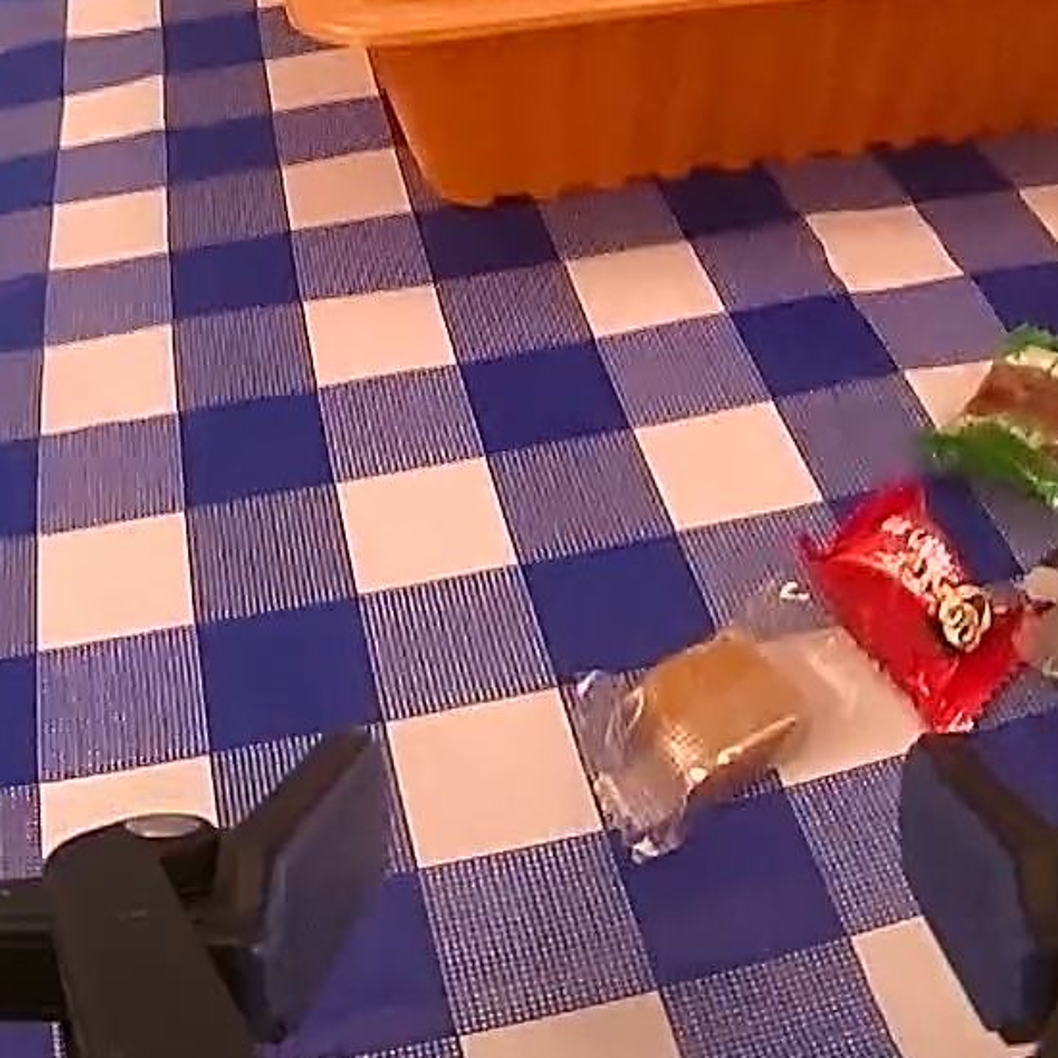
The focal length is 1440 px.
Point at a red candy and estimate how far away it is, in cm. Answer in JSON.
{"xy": [914, 605], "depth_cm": 22.1}
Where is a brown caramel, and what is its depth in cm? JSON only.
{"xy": [703, 726], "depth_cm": 21.0}
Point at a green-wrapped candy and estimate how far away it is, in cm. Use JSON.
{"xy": [1030, 409], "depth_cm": 25.8}
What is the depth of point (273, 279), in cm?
30.4
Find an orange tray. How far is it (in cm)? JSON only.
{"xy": [843, 93], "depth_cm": 32.4}
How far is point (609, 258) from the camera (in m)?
0.312
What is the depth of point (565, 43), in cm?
28.6
